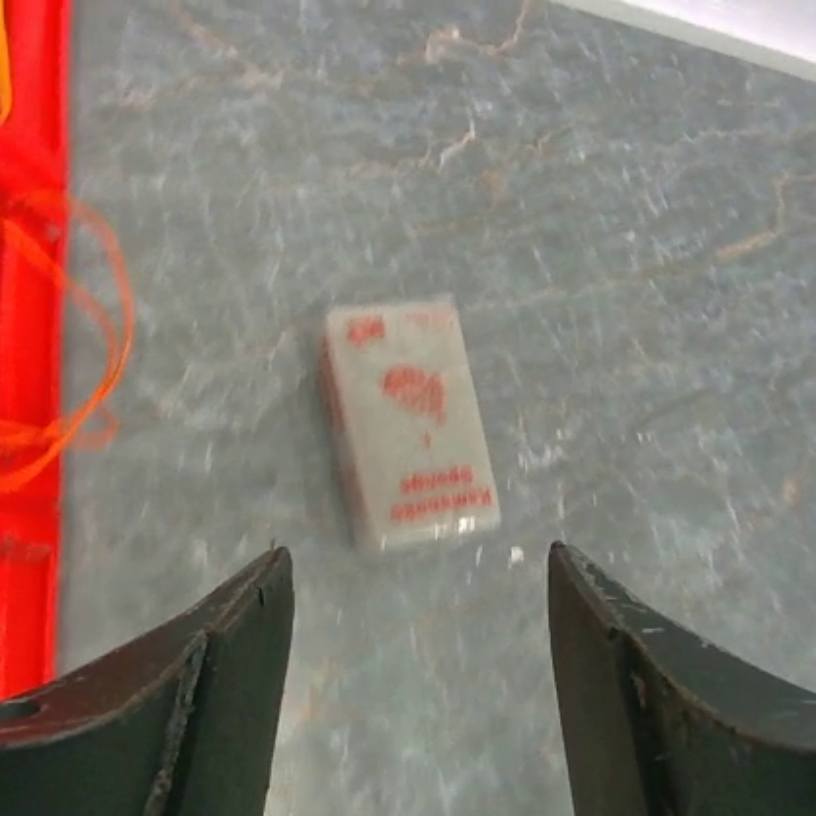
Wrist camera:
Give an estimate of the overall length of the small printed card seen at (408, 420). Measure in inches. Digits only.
4.4

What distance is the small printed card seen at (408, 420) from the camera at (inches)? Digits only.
13.9

